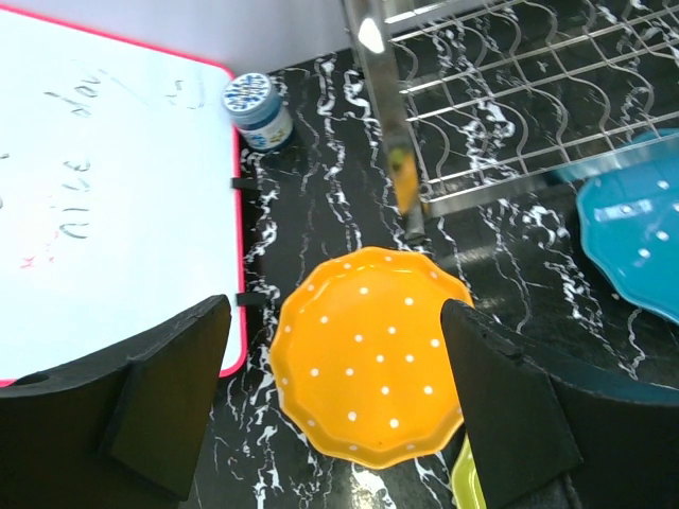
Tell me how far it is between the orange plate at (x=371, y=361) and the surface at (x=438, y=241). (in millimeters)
138

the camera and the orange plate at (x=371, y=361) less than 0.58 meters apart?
yes

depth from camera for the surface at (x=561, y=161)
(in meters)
0.421

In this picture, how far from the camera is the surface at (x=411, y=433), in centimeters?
34.5

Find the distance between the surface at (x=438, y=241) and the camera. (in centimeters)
42.0

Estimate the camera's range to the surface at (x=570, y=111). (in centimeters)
44.3

